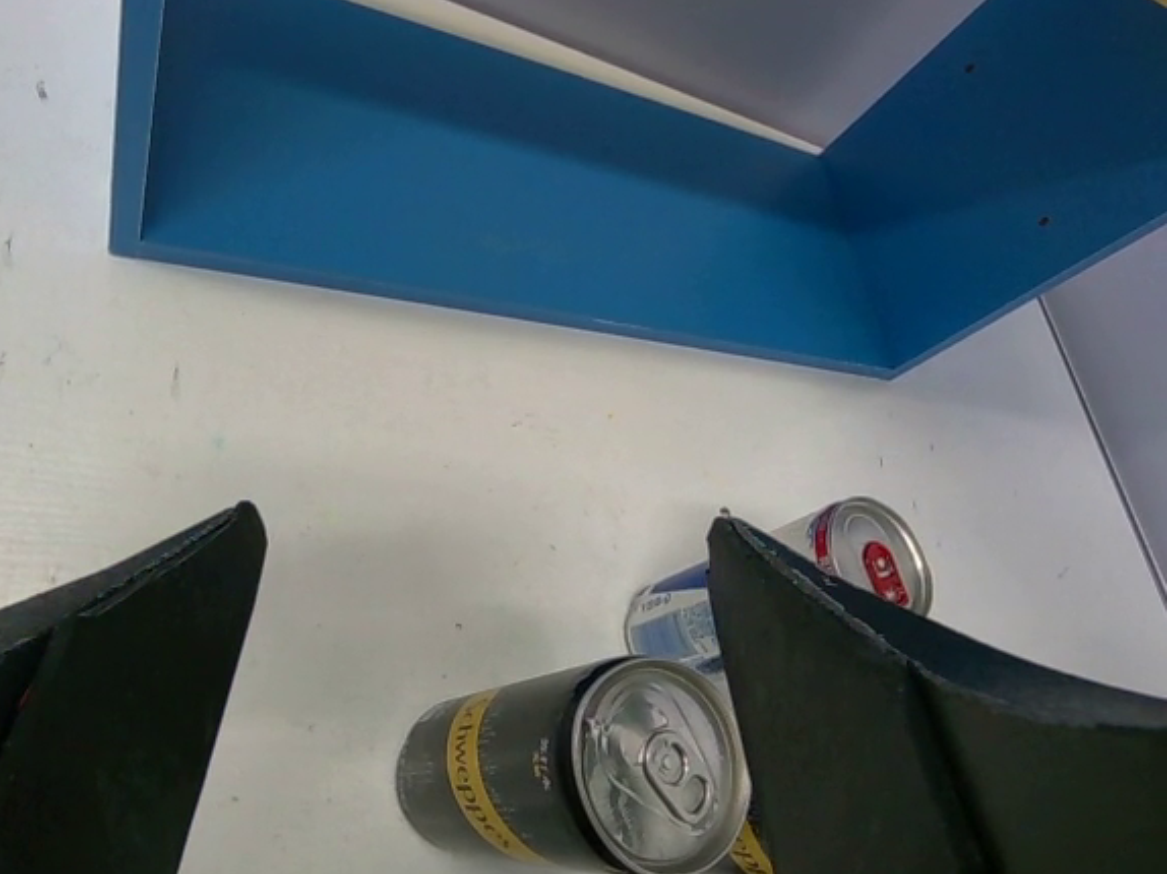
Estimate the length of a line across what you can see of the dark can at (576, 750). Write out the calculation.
Real size ≈ 5.3 cm
Edge pixels: (561, 864), (589, 665)
Apparent size = √((589 − 561)² + (864 − 665)²) = 201 px
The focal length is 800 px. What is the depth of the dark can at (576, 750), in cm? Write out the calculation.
Distance from the camera = focal length × real size ÷ apparent size = 800 × 5.3 ÷ 201 = 21.1 cm
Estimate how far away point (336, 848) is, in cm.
29.4
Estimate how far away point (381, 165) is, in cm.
42.6
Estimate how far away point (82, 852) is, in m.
0.089
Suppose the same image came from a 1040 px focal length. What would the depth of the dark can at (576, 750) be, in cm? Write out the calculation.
Distance from the camera = focal length × real size ÷ apparent size = 1040 × 5.3 ÷ 201 = 27.4 cm
